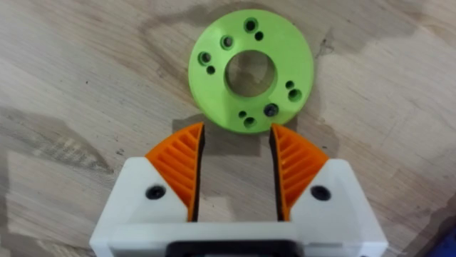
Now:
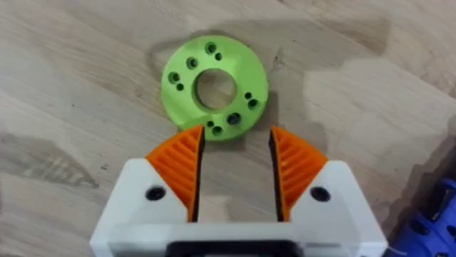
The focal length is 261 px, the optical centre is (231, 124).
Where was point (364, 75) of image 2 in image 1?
[427, 67]
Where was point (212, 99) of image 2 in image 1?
[247, 86]
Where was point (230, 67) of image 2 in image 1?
[271, 49]
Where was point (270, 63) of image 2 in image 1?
[317, 46]
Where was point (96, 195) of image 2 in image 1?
[110, 181]
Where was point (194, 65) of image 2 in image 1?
[228, 44]
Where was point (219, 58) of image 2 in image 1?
[259, 37]
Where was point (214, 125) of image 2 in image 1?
[247, 115]
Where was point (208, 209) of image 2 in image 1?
[229, 204]
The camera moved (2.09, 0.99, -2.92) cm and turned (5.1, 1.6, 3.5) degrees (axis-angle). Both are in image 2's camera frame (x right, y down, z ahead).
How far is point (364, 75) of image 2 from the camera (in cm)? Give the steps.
Same point in image 1: (427, 67)
Lens distortion: small
Corrected for the turn = (427, 67) rotated by (-5.1, -1.6, -3.5) degrees = (410, 81)
Disparity in x = 410 - 364 = 46 px
Pixels from centre = 410 - 231 = 179 px
Depth = (focal length × move right - pixels from centre × move ahead) / disparity = (261 × 2.09 - 179 × (-2.92)) / 46 = (545.49 - (-522.68)) / 46 = 1068.17 / 46 = 23.2 cm
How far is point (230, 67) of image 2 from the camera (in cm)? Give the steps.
Same point in image 1: (271, 49)
Lens distortion: small
Corrected for the turn = (271, 49) rotated by (-5.1, -1.6, -3.5) degrees = (259, 72)
Disparity in x = 259 - 230 = 29 px
Pixels from centre = 259 - 231 = 28 px
Depth = (focal length × move right - pixels from centre × move ahead) / disparity = (261 × 2.09 - 28 × (-2.92)) / 29 = (545.49 - (-81.76)) / 29 = 627.25 / 29 = 21.6 cm
